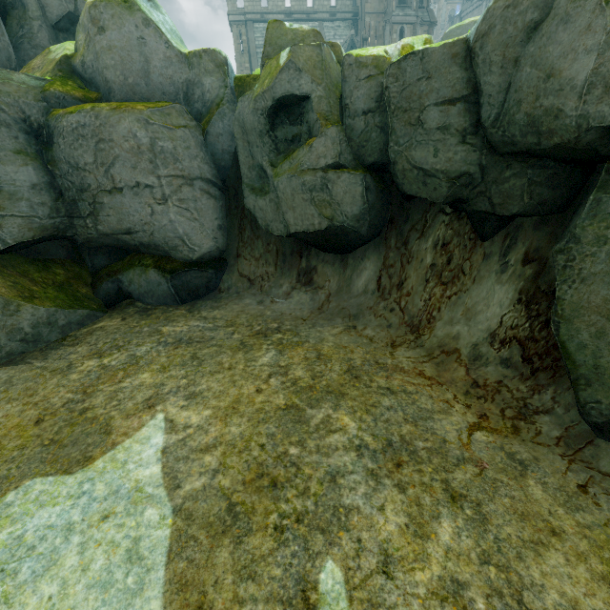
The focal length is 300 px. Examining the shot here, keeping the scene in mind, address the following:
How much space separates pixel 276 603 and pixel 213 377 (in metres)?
4.19

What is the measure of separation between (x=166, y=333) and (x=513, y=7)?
31.4 feet

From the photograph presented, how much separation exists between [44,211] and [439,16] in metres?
86.6

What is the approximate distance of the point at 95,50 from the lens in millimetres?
8680

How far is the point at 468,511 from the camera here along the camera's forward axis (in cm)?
398

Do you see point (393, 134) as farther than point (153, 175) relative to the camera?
No

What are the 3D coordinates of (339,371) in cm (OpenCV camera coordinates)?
(77, 146, 671)

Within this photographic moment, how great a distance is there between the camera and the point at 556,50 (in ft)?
12.9

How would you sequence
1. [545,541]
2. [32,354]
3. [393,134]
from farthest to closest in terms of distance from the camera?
1. [32,354]
2. [393,134]
3. [545,541]

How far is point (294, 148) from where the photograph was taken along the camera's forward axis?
831 centimetres

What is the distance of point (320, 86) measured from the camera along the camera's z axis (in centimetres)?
746

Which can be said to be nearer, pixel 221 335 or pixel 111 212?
pixel 221 335

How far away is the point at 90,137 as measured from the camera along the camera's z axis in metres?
8.66

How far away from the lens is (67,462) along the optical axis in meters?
5.00

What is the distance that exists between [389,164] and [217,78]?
22.4ft

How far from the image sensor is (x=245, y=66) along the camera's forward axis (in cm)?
4159

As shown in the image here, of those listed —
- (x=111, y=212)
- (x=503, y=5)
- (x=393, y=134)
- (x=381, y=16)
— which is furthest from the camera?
(x=381, y=16)

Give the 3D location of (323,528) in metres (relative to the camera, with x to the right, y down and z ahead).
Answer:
(0.24, 2.86, 3.90)

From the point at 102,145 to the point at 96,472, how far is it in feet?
28.0

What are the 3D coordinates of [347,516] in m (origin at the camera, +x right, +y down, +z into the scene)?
(0.56, 2.78, 4.02)

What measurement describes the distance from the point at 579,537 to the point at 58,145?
45.2 ft

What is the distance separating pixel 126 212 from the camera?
951cm
